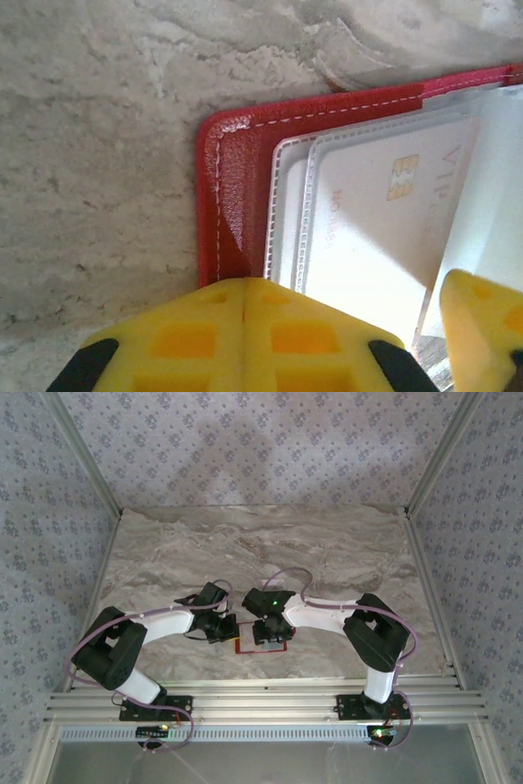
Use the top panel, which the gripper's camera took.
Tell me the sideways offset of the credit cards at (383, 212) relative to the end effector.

Probably 38 mm to the right.

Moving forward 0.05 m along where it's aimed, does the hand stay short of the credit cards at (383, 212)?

No.

